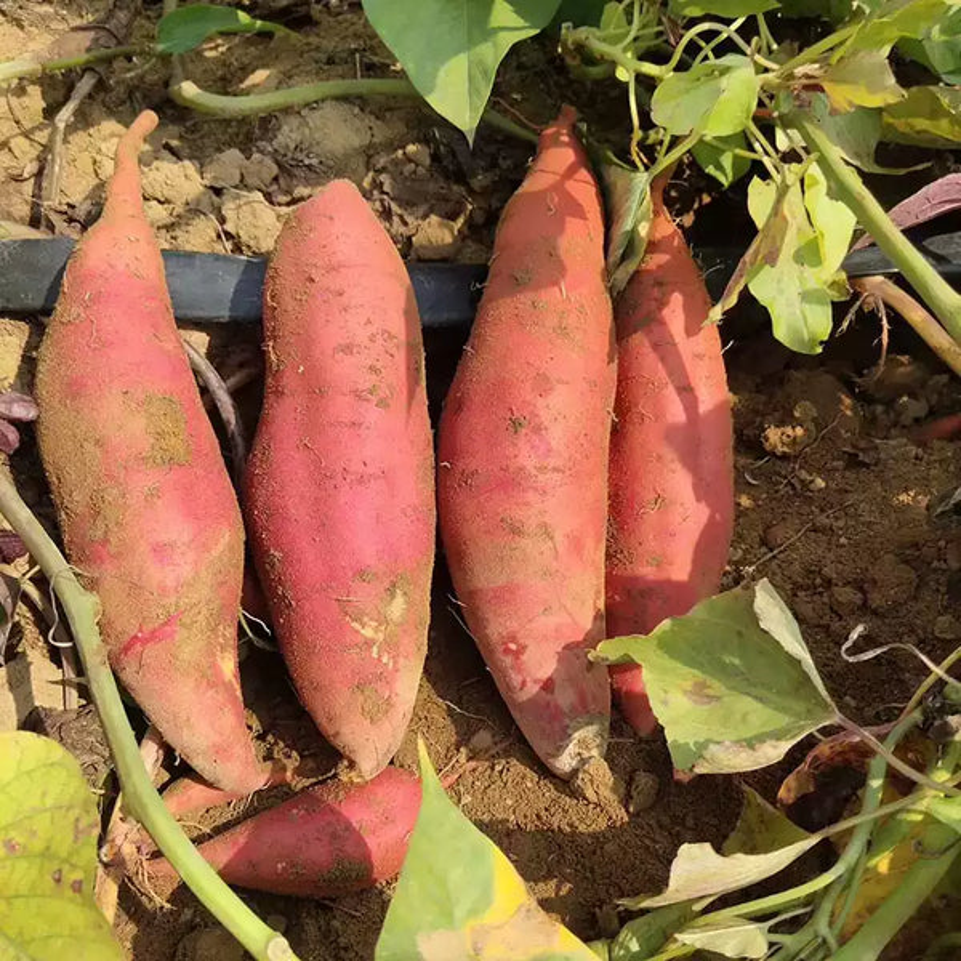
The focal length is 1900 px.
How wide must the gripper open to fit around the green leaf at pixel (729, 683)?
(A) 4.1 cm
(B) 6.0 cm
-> B
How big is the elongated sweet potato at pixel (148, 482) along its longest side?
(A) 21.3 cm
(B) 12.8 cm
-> A
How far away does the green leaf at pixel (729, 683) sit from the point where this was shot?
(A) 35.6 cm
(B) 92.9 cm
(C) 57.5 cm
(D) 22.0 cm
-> C
